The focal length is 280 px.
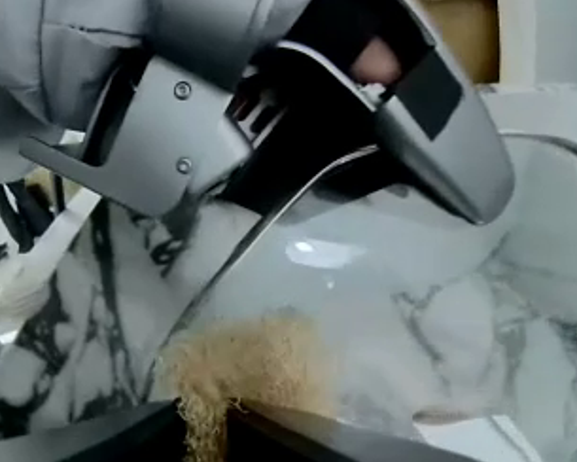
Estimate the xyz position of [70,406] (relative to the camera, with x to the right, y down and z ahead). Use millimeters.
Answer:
(-74, 63, 71)

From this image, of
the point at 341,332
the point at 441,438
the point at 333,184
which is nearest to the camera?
the point at 333,184

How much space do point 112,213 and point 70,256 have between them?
0.055 metres

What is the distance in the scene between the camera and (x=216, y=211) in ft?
0.605

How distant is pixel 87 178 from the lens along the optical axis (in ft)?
0.300

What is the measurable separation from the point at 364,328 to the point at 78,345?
22.1cm

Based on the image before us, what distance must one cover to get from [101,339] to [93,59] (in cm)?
11.7

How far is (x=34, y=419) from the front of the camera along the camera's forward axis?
5.3 centimetres

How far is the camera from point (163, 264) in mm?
197

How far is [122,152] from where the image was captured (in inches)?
3.65

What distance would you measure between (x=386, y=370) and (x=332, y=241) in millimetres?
108

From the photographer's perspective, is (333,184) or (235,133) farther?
(333,184)

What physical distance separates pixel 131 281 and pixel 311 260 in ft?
0.455

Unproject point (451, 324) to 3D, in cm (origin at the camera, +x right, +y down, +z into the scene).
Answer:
(14.5, 7.7, 23.9)

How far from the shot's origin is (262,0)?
0.246 feet

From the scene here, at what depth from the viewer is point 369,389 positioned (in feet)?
0.652

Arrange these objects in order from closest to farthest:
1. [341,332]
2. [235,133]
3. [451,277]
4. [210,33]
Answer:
[210,33], [235,133], [341,332], [451,277]

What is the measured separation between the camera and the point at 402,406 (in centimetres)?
18.5

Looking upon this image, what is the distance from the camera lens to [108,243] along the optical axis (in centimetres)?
13.3

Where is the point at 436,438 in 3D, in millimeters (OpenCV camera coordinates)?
(107, 133, 164)

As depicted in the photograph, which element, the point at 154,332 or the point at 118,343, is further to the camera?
the point at 154,332

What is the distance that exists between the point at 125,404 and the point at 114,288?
0.197ft
